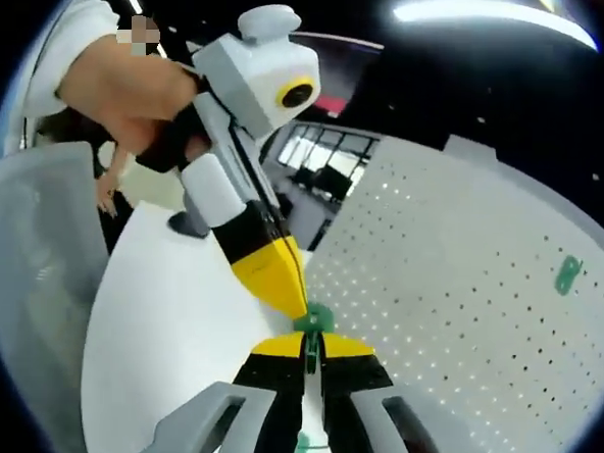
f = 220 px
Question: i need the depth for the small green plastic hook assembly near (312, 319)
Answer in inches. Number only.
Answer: 5

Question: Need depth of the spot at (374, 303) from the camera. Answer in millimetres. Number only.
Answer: 288

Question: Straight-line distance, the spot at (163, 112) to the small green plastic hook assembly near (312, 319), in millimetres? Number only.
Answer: 144

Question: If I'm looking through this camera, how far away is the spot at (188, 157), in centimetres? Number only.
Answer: 9

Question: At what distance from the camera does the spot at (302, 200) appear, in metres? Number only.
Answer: 2.65

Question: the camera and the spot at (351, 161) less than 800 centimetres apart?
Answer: yes

